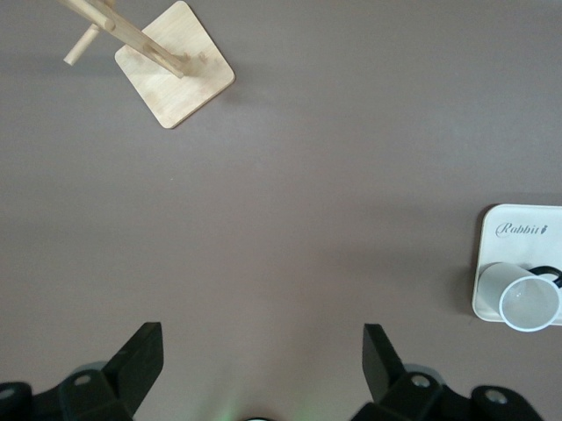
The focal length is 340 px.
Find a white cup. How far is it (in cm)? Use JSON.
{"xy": [525, 298], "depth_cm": 59.0}
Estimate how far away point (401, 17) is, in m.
0.568
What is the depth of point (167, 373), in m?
0.703
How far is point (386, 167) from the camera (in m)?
0.609
